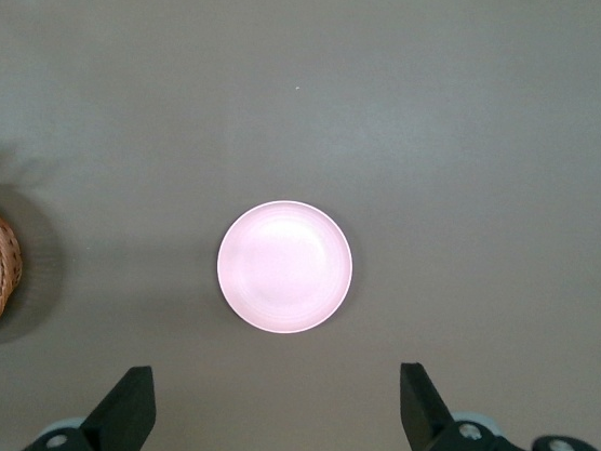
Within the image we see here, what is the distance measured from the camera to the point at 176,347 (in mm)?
652

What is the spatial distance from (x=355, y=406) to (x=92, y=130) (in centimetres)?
58.3

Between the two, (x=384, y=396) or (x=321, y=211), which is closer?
(x=321, y=211)

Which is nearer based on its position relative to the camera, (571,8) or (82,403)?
(571,8)

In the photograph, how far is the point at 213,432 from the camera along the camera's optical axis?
26.27 inches

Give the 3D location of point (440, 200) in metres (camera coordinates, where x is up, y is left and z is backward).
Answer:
(0.038, -0.211, -0.627)

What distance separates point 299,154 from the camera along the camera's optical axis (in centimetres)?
62.0

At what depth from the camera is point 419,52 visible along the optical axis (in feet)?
1.98

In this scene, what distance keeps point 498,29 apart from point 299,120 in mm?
320

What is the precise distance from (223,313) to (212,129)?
278 millimetres

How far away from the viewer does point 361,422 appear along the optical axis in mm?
665

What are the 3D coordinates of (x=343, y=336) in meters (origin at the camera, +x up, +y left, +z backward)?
(-0.172, -0.066, -0.649)

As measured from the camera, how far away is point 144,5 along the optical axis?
59.8 centimetres

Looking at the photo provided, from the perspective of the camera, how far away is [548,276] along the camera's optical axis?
639 mm

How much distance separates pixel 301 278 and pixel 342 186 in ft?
0.50

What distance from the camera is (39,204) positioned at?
62.9 centimetres

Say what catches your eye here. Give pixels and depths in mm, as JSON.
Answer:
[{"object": "pink plate", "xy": [284, 266], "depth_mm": 631}]
